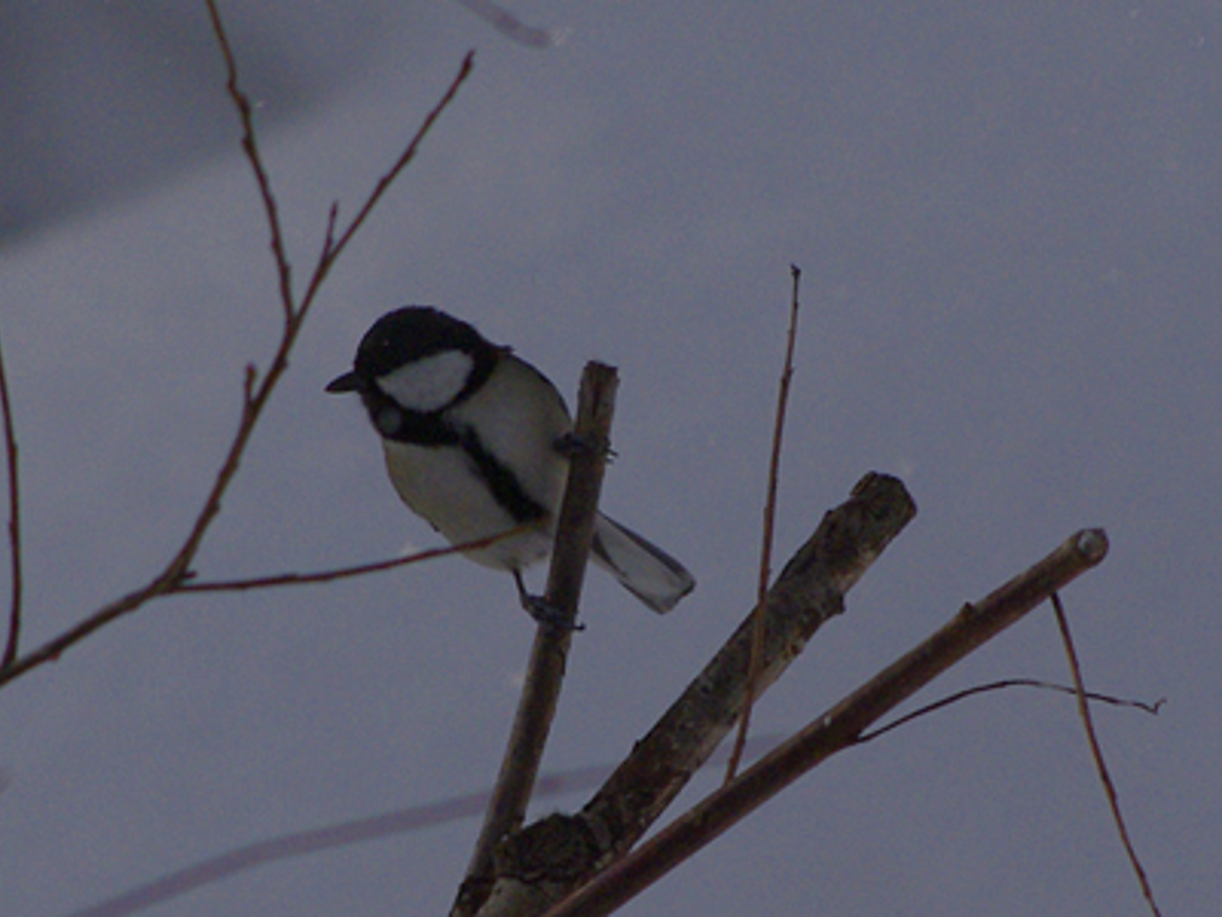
How far off is the bird at (487, 450) from whoever took this picture? Report lengths in cm. No need to be exact. About 62 centimeters.
How far off is the surface at (413, 405) from whoever took this picture? Report lengths in cm. No need to be exact. About 63 centimeters.
How far off is the surface at (426, 432) from whoever took this picture? Report lengths in cm. No need to be exact. About 63 centimeters.
